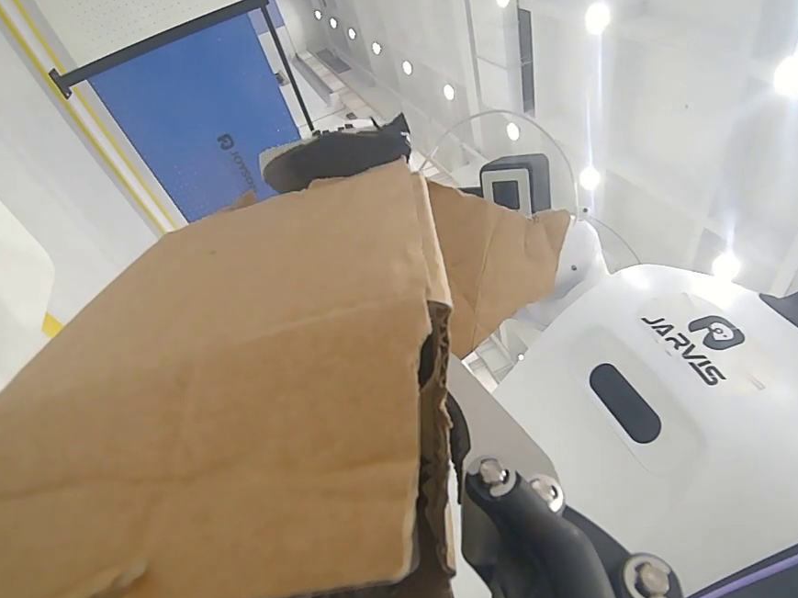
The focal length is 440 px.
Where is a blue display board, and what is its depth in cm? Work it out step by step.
Location: (198, 107)
Opposite edges: (139, 154), (281, 92)
Size in pixels = √((281 − 139)² + (154 − 92)²) = 155 px
Physical size ≈ 87.8 cm
Depth = focal length × physical size / size in pixels = 440 × 87.8 / 155 = 249.2 cm
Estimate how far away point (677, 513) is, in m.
0.271
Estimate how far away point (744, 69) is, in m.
3.387
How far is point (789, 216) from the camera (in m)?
3.779
